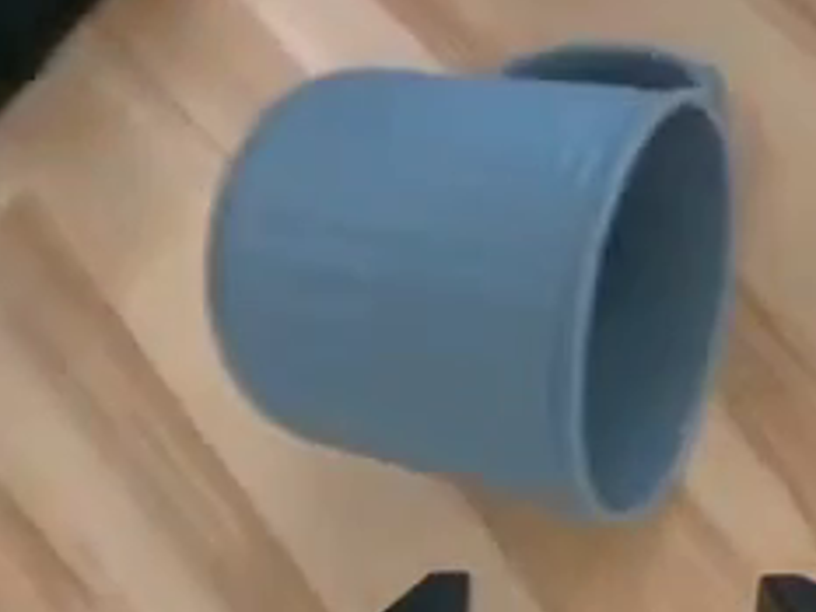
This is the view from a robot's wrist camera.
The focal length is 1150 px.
Longest visible extent of the blue-grey mug at pixel (474,274)?
In real life, the blue-grey mug at pixel (474,274) is about 10.8 centimeters long.
How far is the blue-grey mug at pixel (474,274) from me, looking through this camera?
Relative to the camera, the blue-grey mug at pixel (474,274) sits at a depth of 19.9 centimeters.
How wide is the blue-grey mug at pixel (474,274), for grasping purposes?
To grasp the blue-grey mug at pixel (474,274), the gripper must open about 7.4 centimeters.
